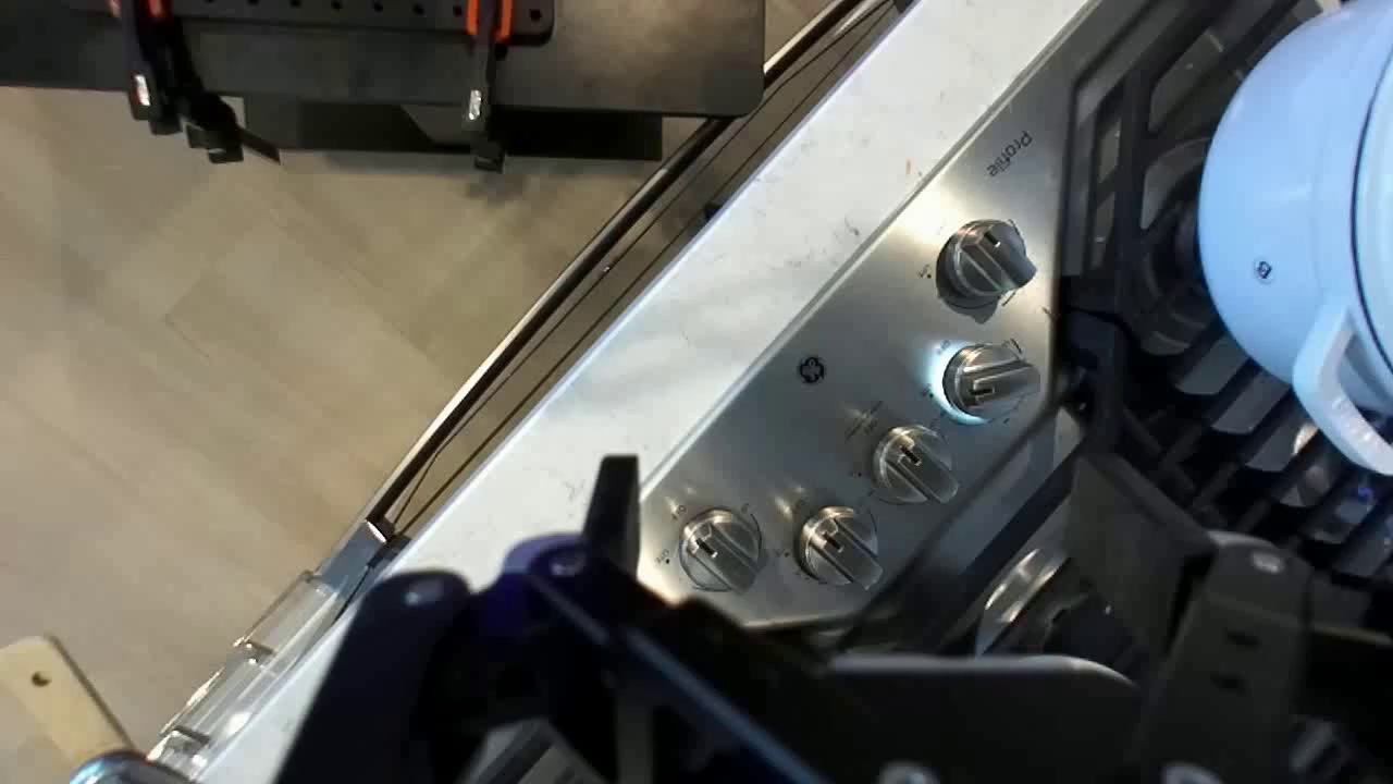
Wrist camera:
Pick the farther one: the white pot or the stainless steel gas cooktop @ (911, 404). The stainless steel gas cooktop is more distant.
